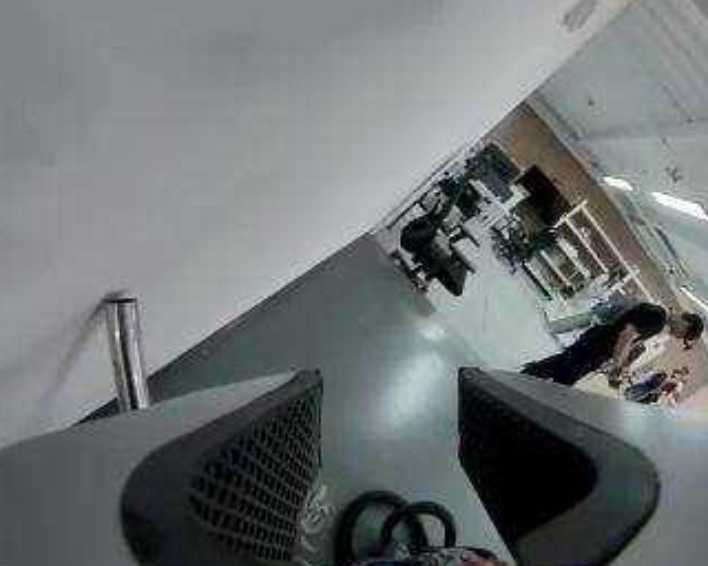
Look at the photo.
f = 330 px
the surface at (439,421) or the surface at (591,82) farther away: The surface at (591,82)
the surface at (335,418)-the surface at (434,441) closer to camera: The surface at (335,418)
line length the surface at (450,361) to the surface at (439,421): 43 centimeters
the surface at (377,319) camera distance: 160 centimeters
